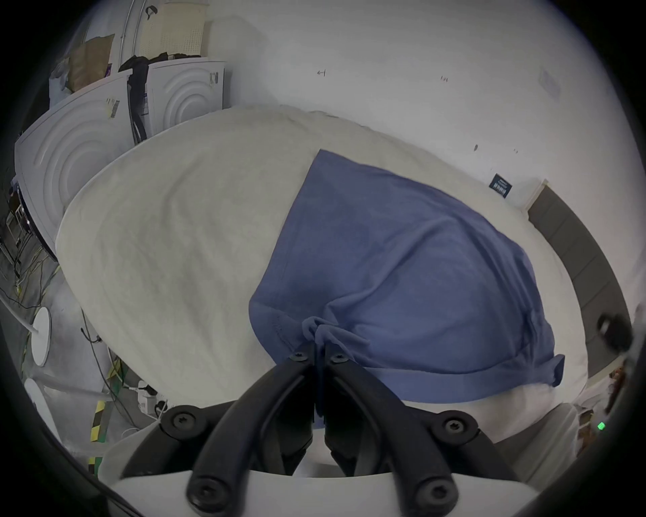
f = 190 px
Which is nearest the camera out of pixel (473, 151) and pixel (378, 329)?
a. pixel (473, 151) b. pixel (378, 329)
b
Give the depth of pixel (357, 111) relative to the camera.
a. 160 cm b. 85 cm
b
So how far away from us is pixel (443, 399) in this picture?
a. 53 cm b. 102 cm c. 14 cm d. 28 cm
c
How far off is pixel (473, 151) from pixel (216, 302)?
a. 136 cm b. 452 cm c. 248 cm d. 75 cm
a
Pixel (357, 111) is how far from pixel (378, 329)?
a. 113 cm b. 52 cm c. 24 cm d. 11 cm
a
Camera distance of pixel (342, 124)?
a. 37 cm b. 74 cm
b
